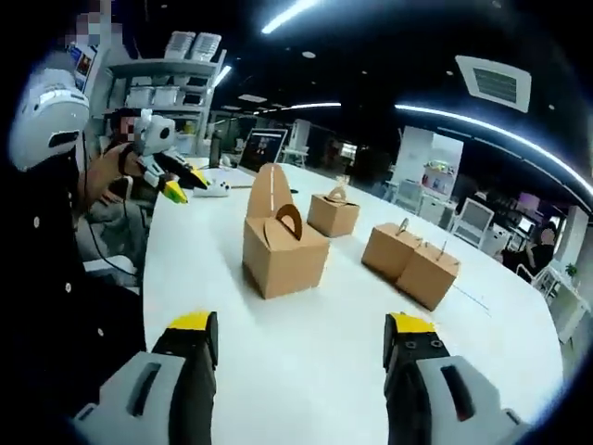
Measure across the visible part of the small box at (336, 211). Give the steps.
True span ≈ 12.7 cm
Edges: (310, 206), (357, 216)
Span in pixels = √((357 - 310)² + (216 - 206)²) = 48 px
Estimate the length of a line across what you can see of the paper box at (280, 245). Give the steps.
True span ≈ 16.3 cm
Edges: (250, 198), (307, 287)
Span in pixels = √((307 - 250)² + (287 - 198)²) = 106 px
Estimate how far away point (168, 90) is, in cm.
142.7
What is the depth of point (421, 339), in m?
0.069
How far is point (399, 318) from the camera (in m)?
0.091
